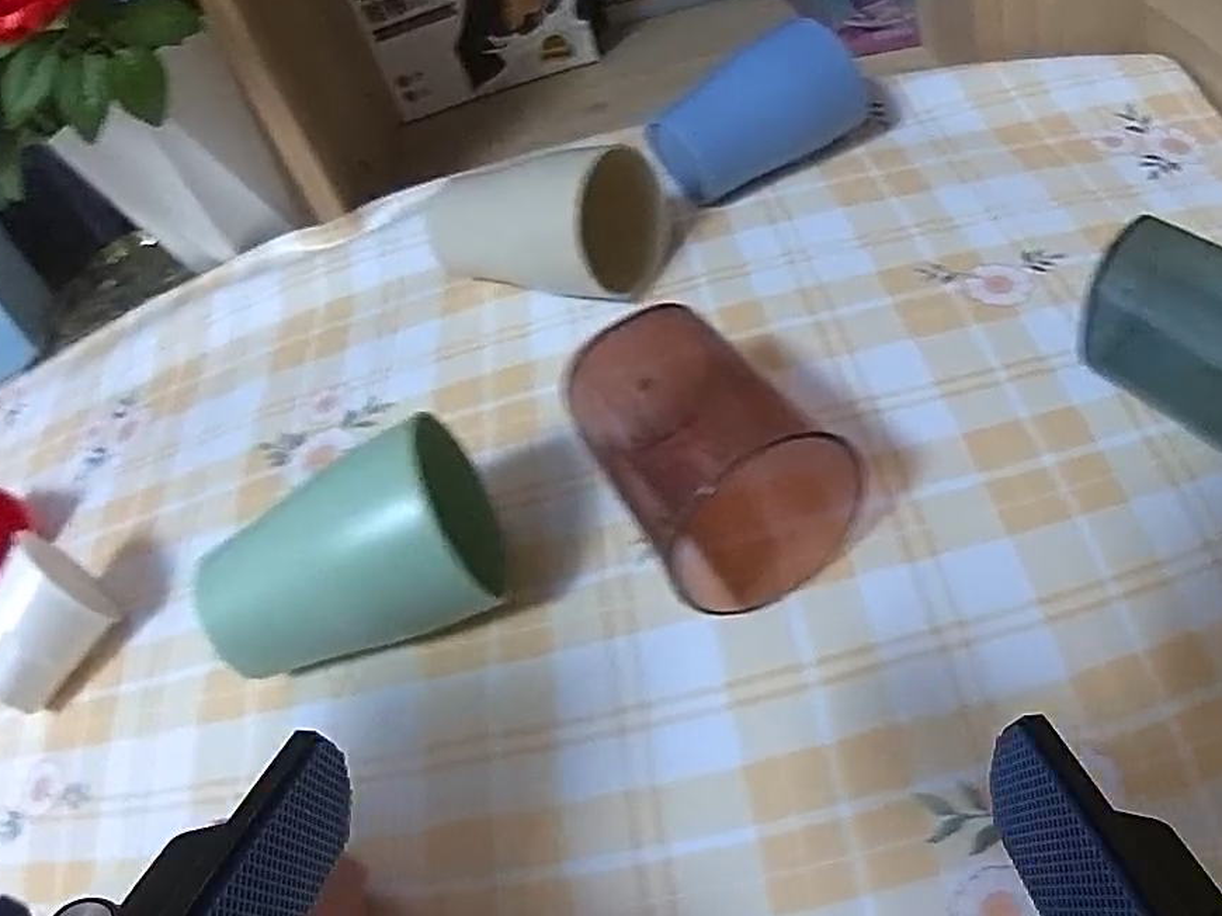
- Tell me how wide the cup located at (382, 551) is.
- About 6.1cm
